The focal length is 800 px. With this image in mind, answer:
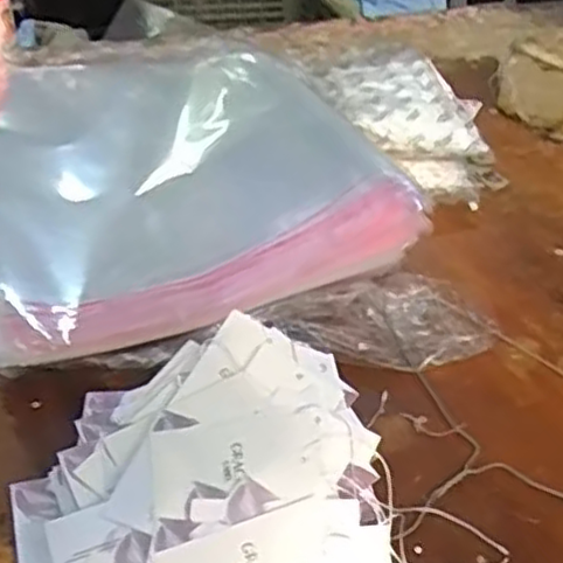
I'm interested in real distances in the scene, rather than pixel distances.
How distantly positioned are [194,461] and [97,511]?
0.057m

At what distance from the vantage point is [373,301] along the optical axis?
1.997 ft

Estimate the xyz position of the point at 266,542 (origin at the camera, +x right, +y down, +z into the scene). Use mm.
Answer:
(-7, 135, 400)

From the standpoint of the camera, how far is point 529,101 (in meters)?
0.895

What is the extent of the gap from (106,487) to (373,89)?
47.9 cm

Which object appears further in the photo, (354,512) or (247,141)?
(247,141)

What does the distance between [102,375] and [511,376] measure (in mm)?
288

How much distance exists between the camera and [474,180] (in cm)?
80.8

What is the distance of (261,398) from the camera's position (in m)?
0.471

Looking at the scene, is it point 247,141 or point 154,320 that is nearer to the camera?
point 154,320

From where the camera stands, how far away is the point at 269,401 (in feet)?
1.544

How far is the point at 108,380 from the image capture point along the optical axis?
547mm

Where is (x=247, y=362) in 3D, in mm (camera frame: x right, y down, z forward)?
(-20, 51, 491)

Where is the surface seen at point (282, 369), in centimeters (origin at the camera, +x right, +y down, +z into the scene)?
(0.1, 5.6, 49.2)

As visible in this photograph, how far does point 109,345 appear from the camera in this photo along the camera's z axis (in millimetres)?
545

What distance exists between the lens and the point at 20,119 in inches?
33.31

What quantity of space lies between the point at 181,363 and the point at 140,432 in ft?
0.190

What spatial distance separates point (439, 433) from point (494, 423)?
4.2 centimetres

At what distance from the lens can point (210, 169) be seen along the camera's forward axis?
715mm

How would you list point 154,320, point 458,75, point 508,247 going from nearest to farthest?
point 154,320 < point 508,247 < point 458,75

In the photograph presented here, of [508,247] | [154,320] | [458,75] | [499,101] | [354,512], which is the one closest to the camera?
[354,512]

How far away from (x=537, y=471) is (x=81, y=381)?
0.308 meters

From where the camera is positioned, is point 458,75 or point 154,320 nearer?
point 154,320
